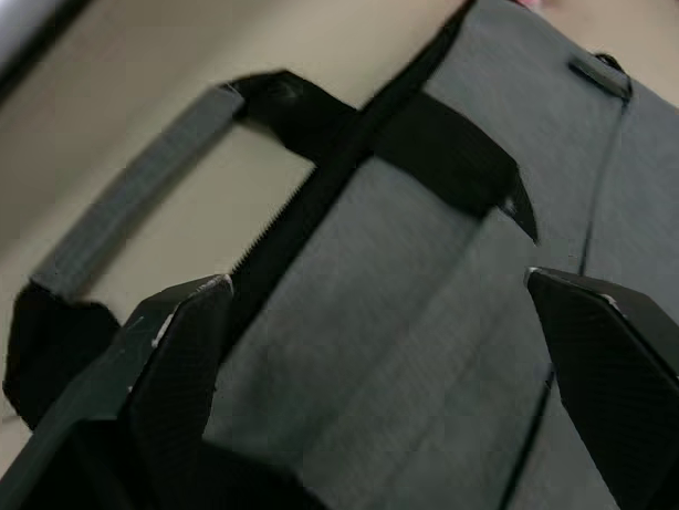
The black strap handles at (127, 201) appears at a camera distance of 141 mm.
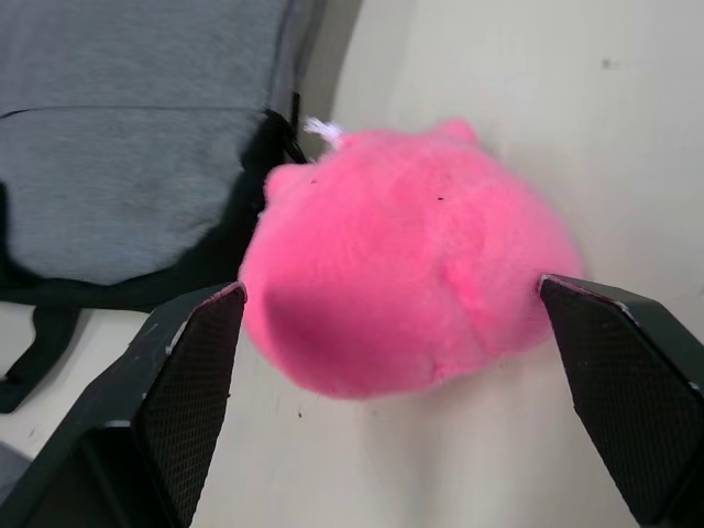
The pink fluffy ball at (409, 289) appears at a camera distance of 104 mm.
